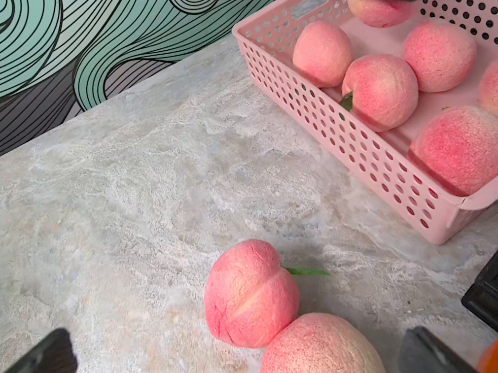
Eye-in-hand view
the sixth peach at (376, 9) side relative to gripper (left/right): right
hand-cam up/down offset from the gripper's centerline to the sixth peach at (376, 9) (millimeters): up by 63
